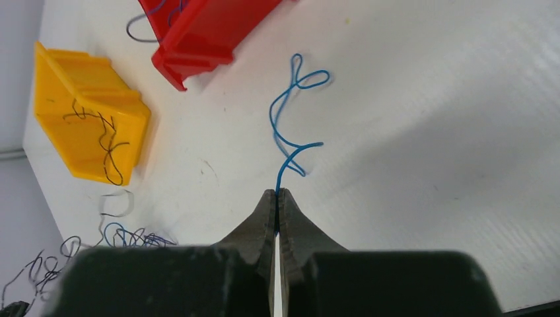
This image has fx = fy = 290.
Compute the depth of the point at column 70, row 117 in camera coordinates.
I'd say 43.8 centimeters.
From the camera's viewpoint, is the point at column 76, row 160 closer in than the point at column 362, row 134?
no
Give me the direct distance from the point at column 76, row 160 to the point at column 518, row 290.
Just about 48.5 centimeters.
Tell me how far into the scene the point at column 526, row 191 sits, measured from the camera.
16.9 centimeters or so.
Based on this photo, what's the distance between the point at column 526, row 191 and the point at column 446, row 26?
Around 11.2 centimeters.
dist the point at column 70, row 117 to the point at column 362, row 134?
Somewhere around 44.8 centimeters.
